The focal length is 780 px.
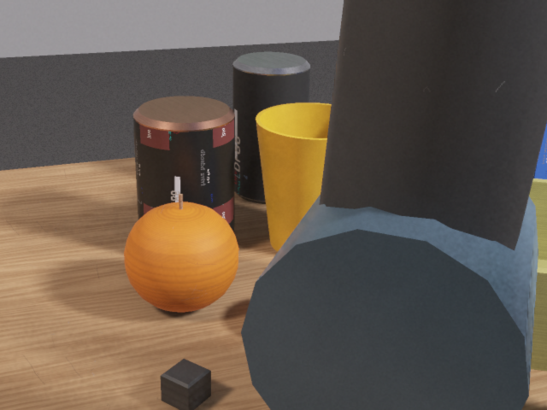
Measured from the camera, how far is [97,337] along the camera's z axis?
19.56 inches

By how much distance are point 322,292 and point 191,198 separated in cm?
32.3

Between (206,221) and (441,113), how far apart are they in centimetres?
28.9

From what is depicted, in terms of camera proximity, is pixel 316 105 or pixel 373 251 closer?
pixel 373 251

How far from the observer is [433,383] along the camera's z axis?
251mm

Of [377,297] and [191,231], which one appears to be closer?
[377,297]

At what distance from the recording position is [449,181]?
241 mm

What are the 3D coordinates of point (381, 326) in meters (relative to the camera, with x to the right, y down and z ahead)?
(0.034, 0.039, 0.249)

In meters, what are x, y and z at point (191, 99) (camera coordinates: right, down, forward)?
(-0.062, -0.080, 0.596)

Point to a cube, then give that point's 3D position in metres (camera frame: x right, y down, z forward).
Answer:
(185, 385), at (-0.047, 0.098, 0.424)

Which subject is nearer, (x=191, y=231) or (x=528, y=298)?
(x=528, y=298)

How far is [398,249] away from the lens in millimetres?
237

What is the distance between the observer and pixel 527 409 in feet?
1.450

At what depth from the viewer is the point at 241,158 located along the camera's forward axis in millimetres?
680

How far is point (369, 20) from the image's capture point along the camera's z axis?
237 millimetres

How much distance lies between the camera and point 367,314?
24.9 centimetres

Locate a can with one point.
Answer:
(185,154)

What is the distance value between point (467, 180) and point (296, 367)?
3.37 inches

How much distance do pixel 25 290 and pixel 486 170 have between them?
394 millimetres
